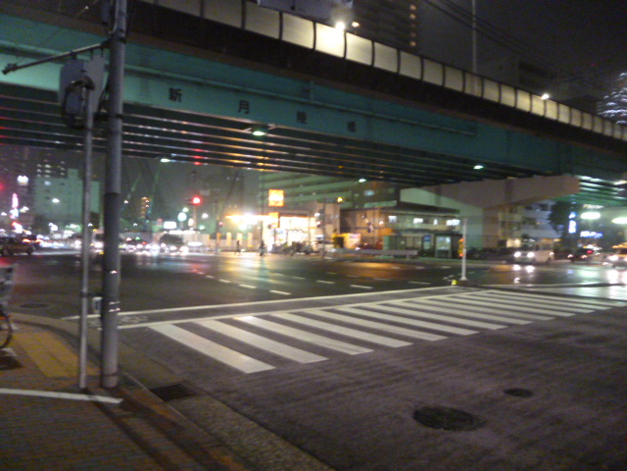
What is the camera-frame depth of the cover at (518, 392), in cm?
611.5
